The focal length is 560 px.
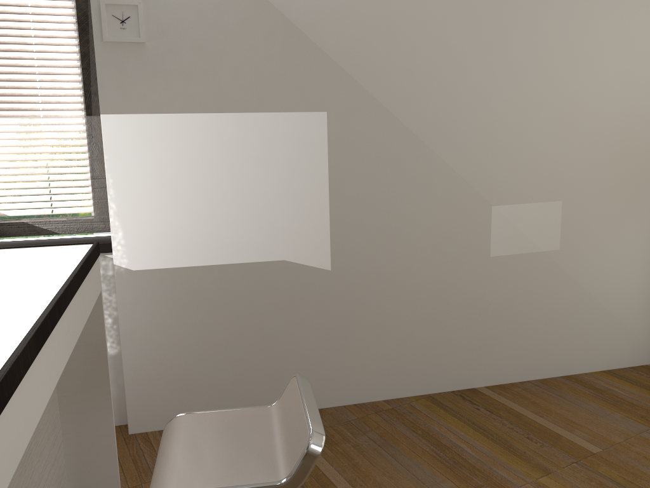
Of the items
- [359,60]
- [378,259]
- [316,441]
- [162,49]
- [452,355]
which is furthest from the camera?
[452,355]

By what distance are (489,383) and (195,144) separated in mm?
2245

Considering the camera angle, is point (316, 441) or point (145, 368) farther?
point (145, 368)

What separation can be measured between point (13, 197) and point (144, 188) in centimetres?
74

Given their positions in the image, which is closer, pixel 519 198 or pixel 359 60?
pixel 359 60

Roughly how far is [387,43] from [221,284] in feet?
4.97

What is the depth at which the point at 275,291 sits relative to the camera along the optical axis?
9.89ft

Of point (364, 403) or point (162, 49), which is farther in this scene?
point (364, 403)

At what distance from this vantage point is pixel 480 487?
2499mm

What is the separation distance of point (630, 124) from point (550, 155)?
57 cm

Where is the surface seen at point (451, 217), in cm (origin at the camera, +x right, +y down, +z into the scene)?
(72, -15, 319)

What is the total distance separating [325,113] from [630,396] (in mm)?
2426

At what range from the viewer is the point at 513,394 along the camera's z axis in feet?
11.0

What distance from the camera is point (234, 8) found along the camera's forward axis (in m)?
2.69

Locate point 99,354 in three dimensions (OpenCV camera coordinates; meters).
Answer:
(-0.93, 0.45, 2.31)

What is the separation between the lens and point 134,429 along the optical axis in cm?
297

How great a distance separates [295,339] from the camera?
10.2ft

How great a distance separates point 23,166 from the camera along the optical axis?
9.39 ft

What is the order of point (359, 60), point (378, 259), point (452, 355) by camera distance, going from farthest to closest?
point (452, 355) > point (378, 259) > point (359, 60)

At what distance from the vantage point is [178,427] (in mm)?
1609

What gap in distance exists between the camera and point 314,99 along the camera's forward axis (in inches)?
113

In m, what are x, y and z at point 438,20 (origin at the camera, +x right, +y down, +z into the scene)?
(0.60, -1.17, 2.95)

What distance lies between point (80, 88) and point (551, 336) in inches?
121
